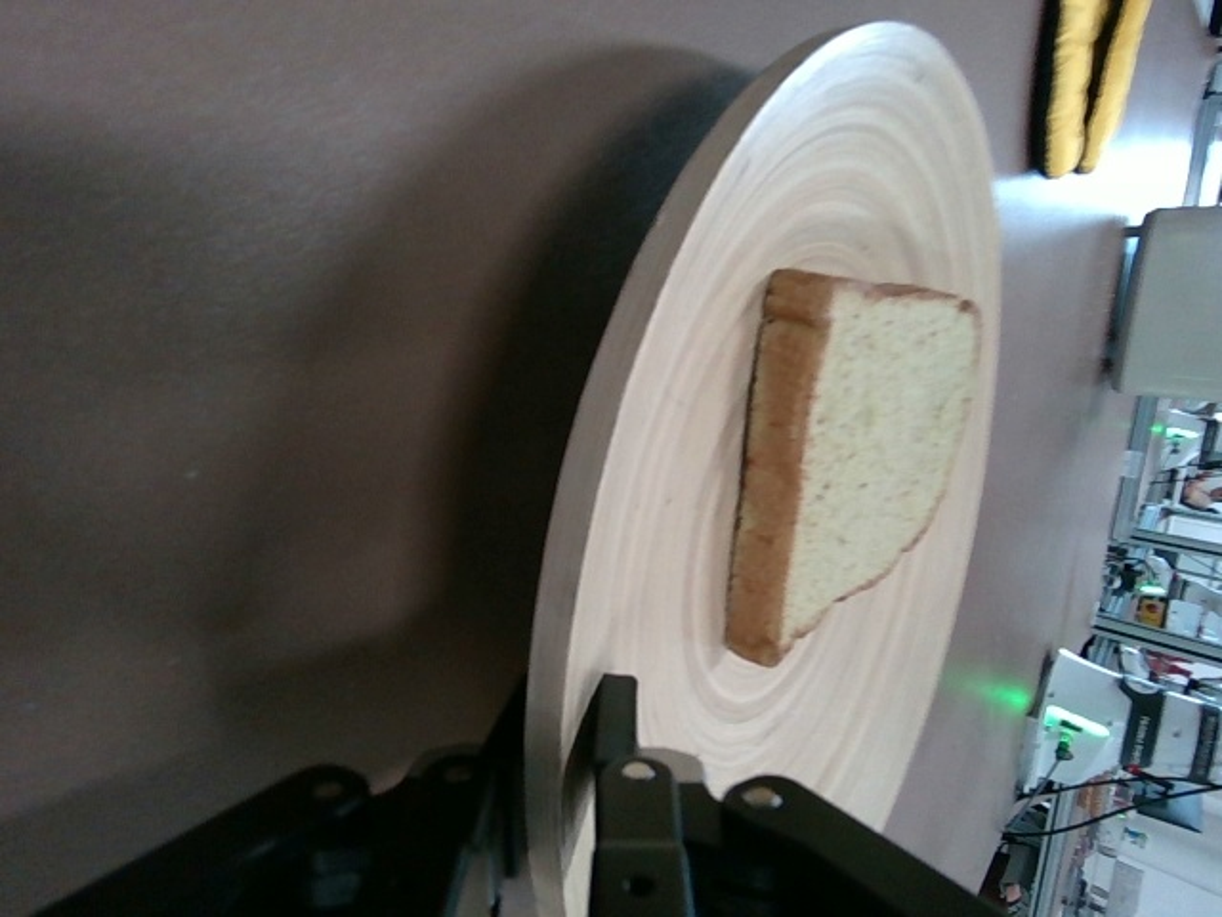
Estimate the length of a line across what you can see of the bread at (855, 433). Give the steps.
Real size: about 10.5 cm
Edge pixels: (831, 606), (876, 286)
Size in pixels = sqrt((876 - 831)^2 + (606 - 286)^2) = 323 px
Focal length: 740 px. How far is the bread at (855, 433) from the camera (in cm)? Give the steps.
Distance from the camera = focal length * real size / size in pixels = 740 * 10.5 / 323 = 24.1 cm
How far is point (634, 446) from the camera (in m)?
0.146
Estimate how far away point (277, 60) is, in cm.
11.7
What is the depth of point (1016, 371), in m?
0.582
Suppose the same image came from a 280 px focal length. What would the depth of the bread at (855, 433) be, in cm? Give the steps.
Distance from the camera = focal length * real size / size in pixels = 280 * 10.5 / 323 = 9.1 cm
